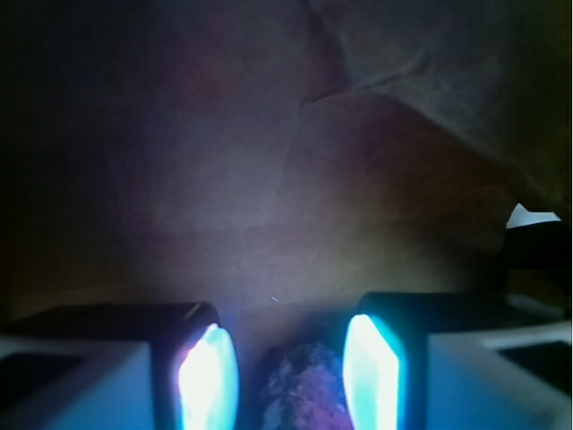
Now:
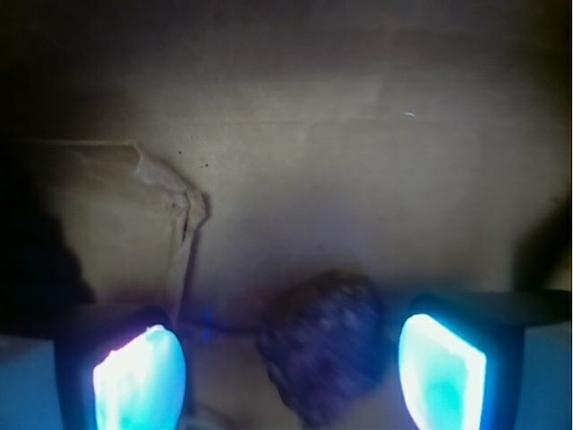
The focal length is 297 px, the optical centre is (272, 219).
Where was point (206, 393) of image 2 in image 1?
out of view
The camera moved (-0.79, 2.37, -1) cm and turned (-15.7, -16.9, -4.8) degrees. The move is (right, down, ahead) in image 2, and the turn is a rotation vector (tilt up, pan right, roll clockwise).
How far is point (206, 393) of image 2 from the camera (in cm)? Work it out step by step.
Match in image 1: out of view, so can't triangulate
Estimated depth ≈ 9.0 cm
